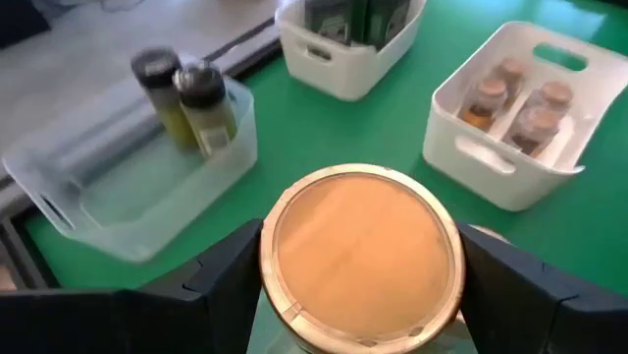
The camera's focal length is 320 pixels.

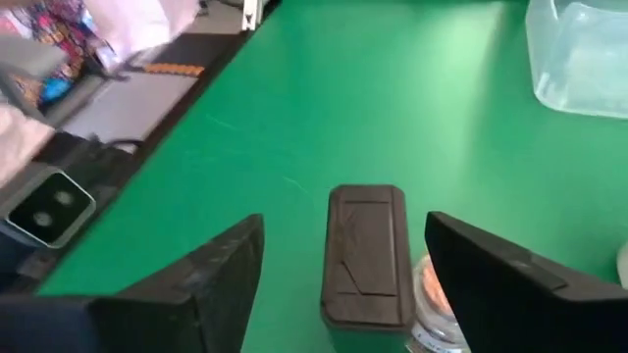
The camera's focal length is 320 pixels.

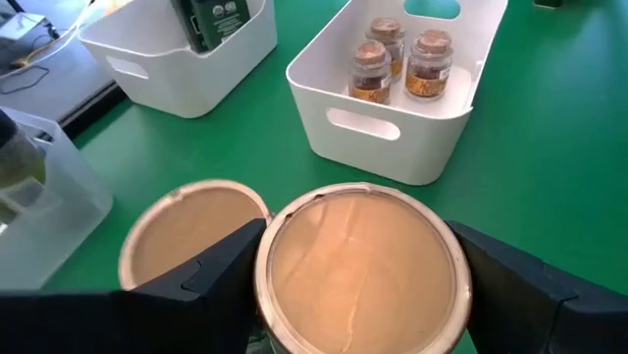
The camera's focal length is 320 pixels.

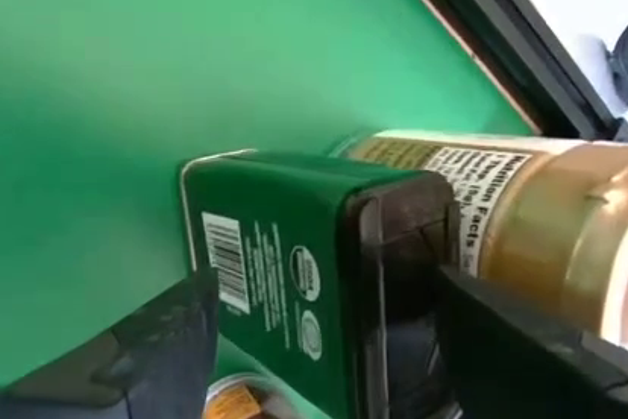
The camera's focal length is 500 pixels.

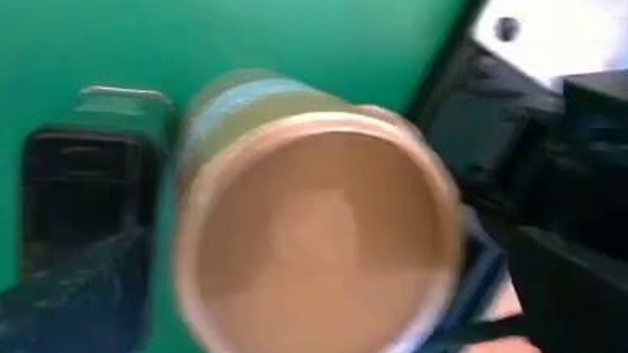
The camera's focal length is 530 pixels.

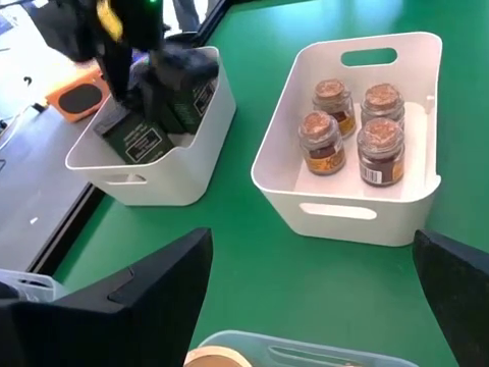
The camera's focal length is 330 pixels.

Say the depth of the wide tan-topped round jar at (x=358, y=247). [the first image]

9.0cm

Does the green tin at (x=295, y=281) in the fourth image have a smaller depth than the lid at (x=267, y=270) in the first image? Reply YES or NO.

NO

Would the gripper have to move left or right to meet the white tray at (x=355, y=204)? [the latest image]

right

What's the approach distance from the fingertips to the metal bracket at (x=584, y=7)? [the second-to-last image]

12.5cm

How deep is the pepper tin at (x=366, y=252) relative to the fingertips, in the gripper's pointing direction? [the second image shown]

1.2cm

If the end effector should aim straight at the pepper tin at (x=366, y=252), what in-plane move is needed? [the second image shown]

right 1.0cm, then down 1.6cm

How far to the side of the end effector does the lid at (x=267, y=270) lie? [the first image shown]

left 2.3cm

